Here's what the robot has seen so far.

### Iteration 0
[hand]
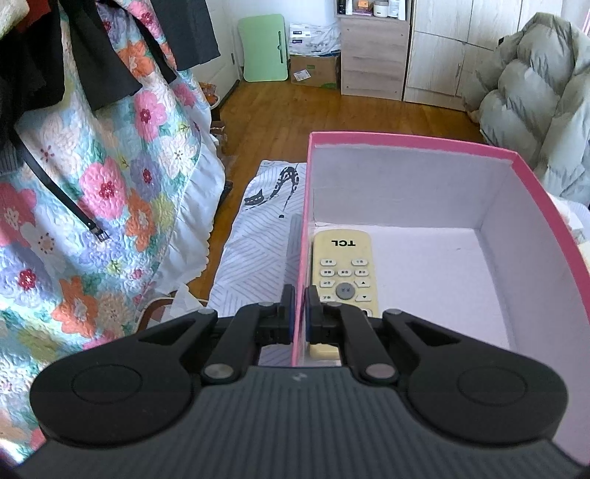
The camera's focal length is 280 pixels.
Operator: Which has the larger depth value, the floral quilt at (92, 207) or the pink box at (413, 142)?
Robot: The floral quilt.
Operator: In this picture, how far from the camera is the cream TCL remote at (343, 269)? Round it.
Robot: 0.2 m.
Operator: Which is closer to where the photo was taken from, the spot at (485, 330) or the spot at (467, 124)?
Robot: The spot at (485, 330).
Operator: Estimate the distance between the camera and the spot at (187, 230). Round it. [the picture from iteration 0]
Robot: 1.0 m.

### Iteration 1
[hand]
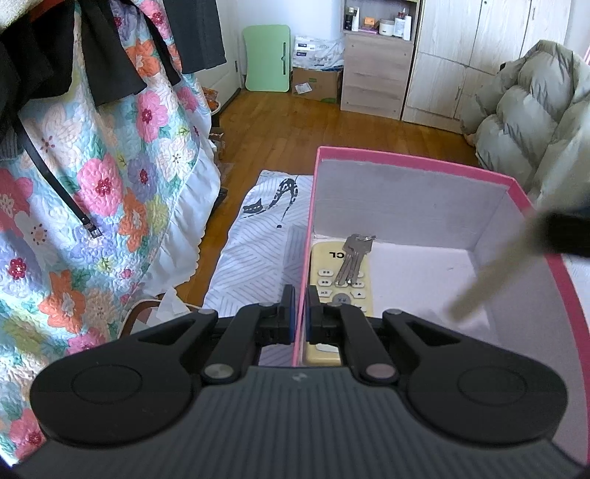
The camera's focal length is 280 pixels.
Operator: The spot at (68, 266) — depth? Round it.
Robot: 0.5 m.
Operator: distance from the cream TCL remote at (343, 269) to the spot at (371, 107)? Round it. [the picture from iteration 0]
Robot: 1.8 m.
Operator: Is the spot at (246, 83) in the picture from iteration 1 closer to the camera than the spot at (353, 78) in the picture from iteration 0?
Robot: No.

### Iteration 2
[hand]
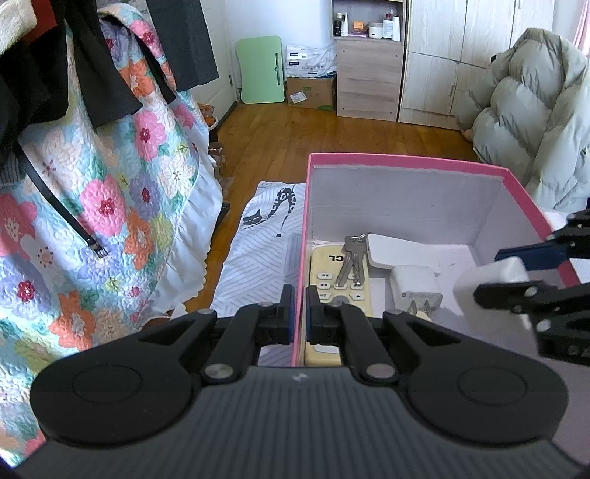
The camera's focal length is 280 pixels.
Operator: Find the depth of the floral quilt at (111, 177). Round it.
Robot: 0.6 m.
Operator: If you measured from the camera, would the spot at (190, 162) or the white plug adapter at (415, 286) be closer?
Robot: The white plug adapter at (415, 286).
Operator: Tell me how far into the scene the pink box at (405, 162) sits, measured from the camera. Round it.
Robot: 0.2 m.

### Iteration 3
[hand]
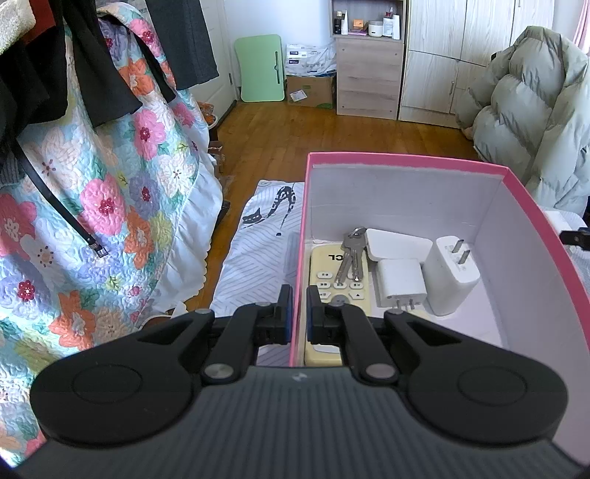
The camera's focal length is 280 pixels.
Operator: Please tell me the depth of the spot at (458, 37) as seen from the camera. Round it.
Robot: 1.2 m.
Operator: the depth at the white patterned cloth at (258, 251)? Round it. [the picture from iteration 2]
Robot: 0.3 m.
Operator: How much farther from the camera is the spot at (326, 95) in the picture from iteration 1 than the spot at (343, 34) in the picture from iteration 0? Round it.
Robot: 0.5 m.

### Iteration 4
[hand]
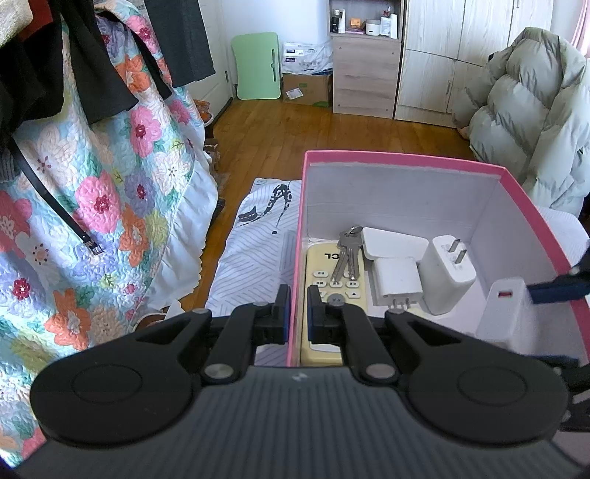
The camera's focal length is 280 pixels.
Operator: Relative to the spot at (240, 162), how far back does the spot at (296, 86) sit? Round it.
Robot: 0.4 m.
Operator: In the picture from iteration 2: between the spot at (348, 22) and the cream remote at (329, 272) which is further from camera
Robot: The spot at (348, 22).
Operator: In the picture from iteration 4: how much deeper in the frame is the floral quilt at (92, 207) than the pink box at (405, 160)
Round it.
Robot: 0.3 m.
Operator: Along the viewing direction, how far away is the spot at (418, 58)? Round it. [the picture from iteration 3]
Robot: 1.4 m.
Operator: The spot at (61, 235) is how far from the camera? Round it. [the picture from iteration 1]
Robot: 0.5 m.
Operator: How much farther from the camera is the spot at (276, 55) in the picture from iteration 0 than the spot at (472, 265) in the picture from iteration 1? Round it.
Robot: 1.6 m.
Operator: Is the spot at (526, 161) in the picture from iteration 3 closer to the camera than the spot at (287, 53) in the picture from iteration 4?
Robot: Yes.
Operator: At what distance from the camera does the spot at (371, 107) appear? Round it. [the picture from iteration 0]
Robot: 1.7 m.
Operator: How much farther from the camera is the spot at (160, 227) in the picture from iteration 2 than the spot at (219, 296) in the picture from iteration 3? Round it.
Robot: 0.6 m.
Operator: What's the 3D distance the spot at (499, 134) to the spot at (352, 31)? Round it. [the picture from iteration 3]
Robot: 1.3 m.
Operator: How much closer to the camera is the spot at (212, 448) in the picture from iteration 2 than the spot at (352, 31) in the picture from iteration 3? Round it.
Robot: 1.5 m.
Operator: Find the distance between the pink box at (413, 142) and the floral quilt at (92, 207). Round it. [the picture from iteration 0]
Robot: 0.7 m.
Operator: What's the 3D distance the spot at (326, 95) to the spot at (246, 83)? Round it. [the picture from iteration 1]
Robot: 0.7 m.
